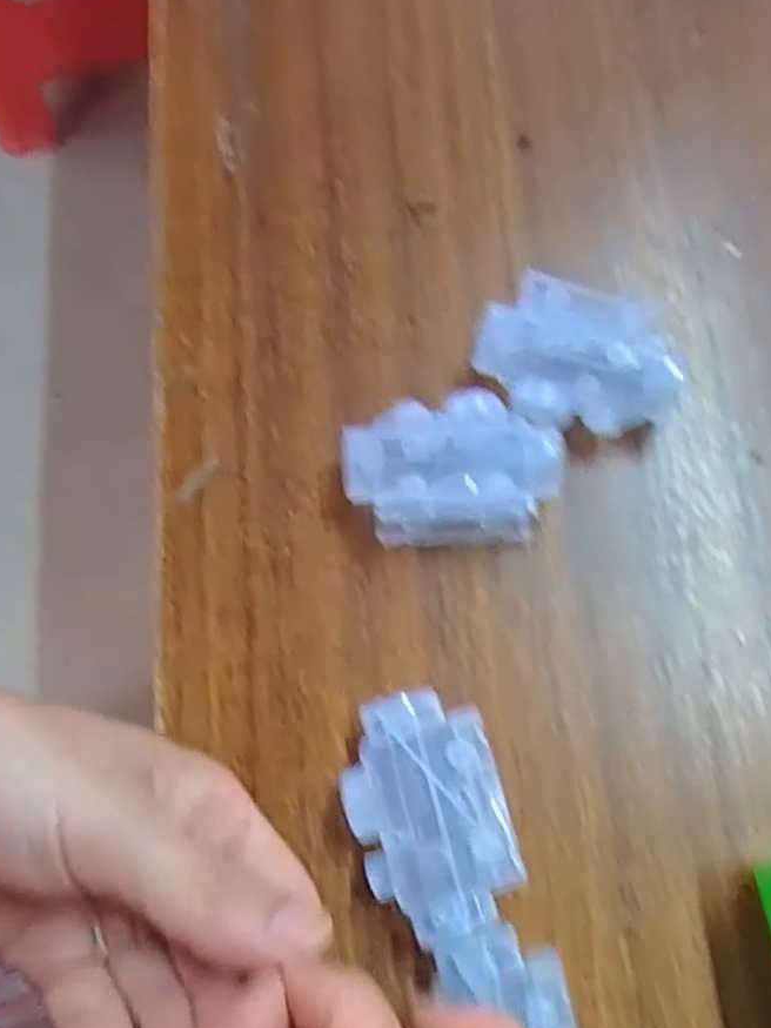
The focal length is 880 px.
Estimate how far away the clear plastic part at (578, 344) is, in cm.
30.2
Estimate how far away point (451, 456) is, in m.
0.278
